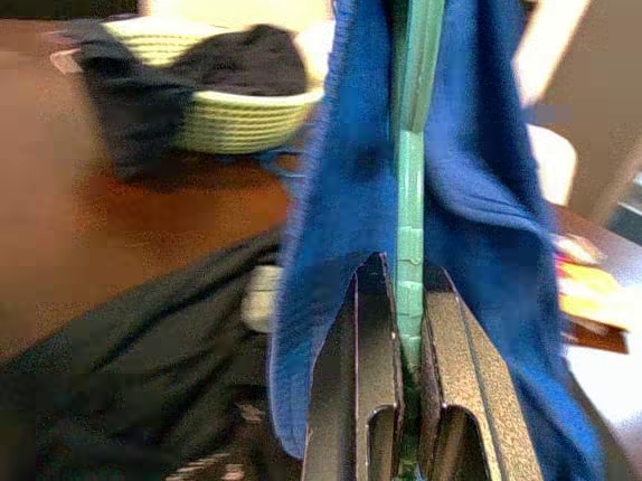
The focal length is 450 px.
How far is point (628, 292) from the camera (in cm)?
52.8
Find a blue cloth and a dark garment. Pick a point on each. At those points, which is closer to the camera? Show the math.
Blue cloth: at (485, 211), depth ~ 11.9 cm
Dark garment: at (260, 49), depth ~ 59.9 cm
Comparison: 11.9 < 59.9
Closer to the camera: blue cloth
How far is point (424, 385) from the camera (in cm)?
7.3
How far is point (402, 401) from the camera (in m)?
0.07
